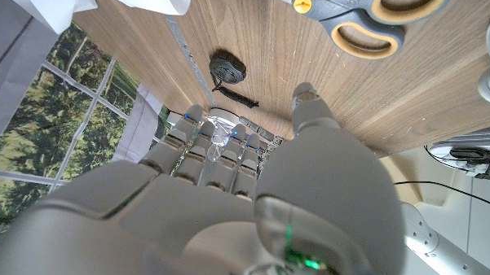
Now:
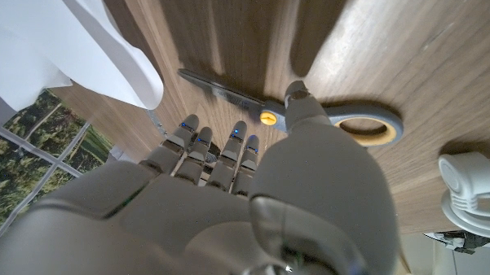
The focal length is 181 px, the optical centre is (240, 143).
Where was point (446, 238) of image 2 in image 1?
[468, 166]
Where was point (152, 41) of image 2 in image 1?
out of view
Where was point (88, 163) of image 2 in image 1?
[121, 100]
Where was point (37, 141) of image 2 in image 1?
[76, 75]
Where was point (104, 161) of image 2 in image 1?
[134, 99]
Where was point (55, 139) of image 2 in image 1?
[89, 74]
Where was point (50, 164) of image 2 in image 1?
[91, 98]
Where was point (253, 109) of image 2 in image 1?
out of view
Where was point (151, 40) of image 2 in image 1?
out of view
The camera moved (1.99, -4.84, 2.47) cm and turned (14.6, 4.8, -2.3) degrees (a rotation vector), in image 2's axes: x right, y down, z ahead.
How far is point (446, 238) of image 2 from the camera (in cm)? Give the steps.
Match in image 1: (468, 166)
Lens distortion: small, but non-square pixels can throw off triangulation
Depth ≈ 77.1 cm
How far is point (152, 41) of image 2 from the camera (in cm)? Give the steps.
Match in image 1: out of view, so can't triangulate
Depth ≈ 16.6 cm
